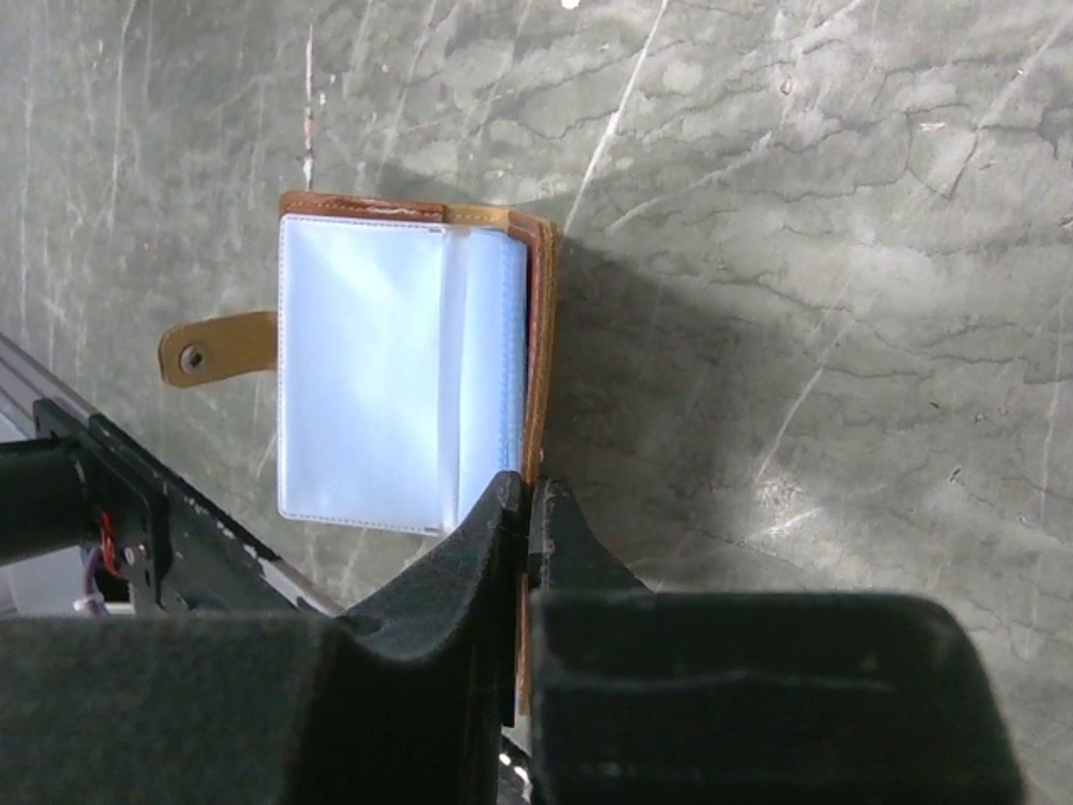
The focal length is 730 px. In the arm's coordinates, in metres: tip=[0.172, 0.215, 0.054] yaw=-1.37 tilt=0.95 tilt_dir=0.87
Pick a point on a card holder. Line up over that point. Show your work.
Card holder: at (399, 289)
Spot straight below the gripper: (661, 448)
Offset right in the picture ≈ -0.071 m
Offset up in the picture ≈ 0.039 m
Picture right, in the arm's axes = (cos(yaw), sin(yaw)) = (cos(-1.37), sin(-1.37)) = (0.199, -0.980)
Picture up, in the arm's axes = (-sin(yaw), cos(yaw)) = (0.980, 0.199)
Move = offset right × picture right + offset up × picture up = -0.071 × (0.199, -0.980) + 0.039 × (0.980, 0.199) = (0.024, 0.077) m
Target = tip + move = (0.172, 0.215) + (0.024, 0.077) = (0.196, 0.292) m
Distance to move = √(0.024² + 0.077²) = 0.081 m
Lined up to begin with (within 0.02 m)? 0.081 ≥ 0.02, so no
